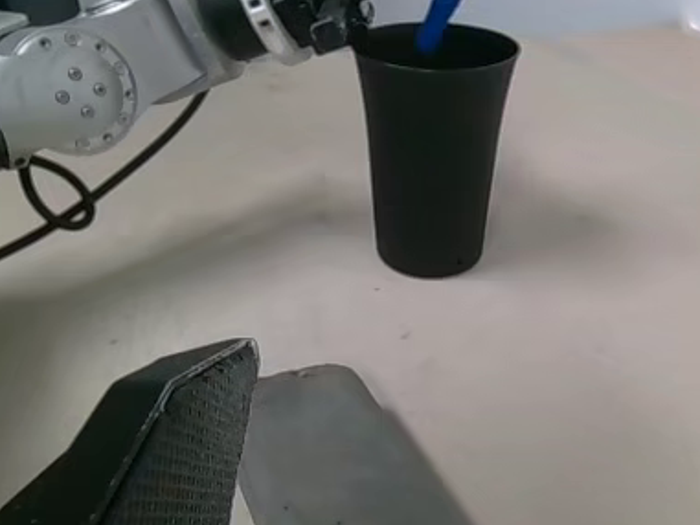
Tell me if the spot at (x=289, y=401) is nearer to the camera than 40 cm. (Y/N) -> Y
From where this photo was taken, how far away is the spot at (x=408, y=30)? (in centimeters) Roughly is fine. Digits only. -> 36
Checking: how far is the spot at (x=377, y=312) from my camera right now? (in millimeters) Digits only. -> 352
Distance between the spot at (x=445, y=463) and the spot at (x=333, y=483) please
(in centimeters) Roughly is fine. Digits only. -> 5
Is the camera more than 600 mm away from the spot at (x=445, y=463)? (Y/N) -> N
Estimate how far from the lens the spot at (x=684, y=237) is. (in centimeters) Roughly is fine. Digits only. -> 39
